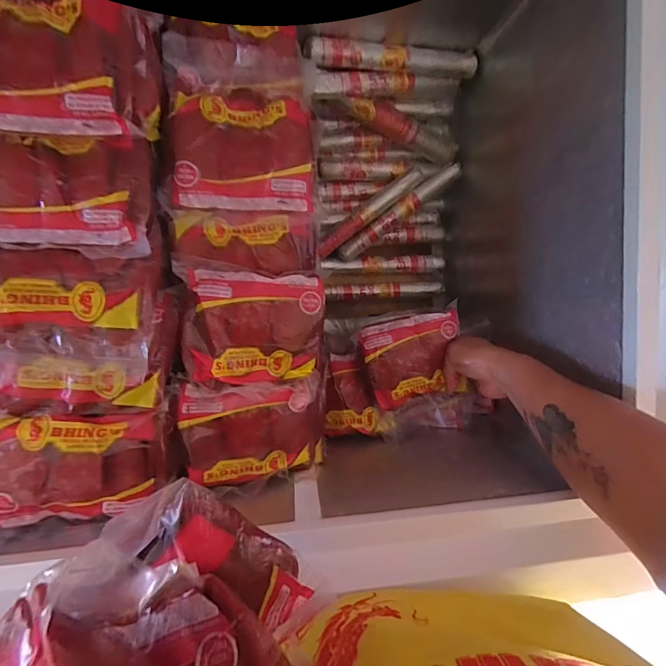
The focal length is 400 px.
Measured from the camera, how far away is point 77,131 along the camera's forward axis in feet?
0.991

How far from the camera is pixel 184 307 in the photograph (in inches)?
14.18

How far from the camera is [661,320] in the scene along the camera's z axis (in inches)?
12.92

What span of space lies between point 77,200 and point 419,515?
0.397 metres

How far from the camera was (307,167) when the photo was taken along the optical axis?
1.195 feet

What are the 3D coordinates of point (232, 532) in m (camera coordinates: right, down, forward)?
(-0.055, 0.109, 0.218)

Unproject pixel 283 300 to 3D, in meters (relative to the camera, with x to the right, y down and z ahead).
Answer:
(-0.046, -0.030, 0.370)

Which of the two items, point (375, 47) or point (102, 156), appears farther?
point (375, 47)

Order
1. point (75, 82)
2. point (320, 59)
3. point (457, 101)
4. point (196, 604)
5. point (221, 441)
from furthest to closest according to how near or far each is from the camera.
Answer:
1. point (457, 101)
2. point (320, 59)
3. point (221, 441)
4. point (75, 82)
5. point (196, 604)

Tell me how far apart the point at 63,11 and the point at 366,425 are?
0.472m

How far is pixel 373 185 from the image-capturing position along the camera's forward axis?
65.4 centimetres

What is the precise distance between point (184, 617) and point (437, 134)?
2.233ft

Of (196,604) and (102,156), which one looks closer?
(196,604)

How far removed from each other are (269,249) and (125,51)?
18.3 cm

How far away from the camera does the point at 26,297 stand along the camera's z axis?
0.299 m

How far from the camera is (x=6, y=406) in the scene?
316 mm

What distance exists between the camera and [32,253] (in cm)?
31.2

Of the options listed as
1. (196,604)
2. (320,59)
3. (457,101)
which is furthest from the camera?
(457,101)

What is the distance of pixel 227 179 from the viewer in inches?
13.89

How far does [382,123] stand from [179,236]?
376mm

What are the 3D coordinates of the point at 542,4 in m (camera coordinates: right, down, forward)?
(0.223, -0.349, 0.424)

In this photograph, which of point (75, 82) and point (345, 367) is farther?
point (345, 367)

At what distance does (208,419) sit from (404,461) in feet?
0.733
